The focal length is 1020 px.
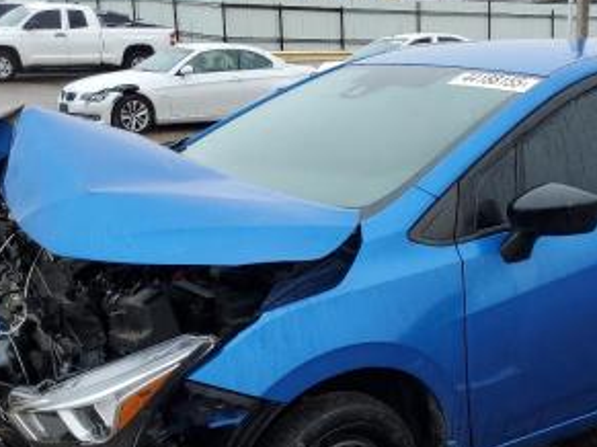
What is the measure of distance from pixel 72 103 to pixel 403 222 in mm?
14116

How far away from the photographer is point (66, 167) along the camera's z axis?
136 inches

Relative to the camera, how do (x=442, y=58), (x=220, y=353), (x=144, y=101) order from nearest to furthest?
(x=220, y=353) < (x=442, y=58) < (x=144, y=101)

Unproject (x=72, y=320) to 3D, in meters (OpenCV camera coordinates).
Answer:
(-0.72, 0.31, 3.34)

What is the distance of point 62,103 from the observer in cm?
1704

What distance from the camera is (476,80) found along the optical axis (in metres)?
4.01

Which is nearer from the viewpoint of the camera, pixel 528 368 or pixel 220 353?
pixel 220 353

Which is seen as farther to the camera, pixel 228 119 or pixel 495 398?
pixel 228 119

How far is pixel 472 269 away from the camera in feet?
11.1

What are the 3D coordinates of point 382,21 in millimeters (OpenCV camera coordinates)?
(3054, -7192, 37518)

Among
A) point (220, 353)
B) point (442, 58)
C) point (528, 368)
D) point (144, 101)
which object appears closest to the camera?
point (220, 353)

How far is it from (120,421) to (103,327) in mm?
448

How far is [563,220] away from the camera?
324 cm

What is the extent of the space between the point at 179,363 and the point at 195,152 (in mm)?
1699

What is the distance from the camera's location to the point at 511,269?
3.46 metres

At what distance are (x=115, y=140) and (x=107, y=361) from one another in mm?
922

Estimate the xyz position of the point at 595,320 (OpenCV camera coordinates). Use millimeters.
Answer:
(1085, 352, 3650)

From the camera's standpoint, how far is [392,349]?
3209 mm

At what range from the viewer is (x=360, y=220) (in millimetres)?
3340

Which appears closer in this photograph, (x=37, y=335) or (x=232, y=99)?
(x=37, y=335)

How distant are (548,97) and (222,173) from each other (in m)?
1.23

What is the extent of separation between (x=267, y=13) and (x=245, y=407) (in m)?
32.8

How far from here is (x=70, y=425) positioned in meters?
2.95
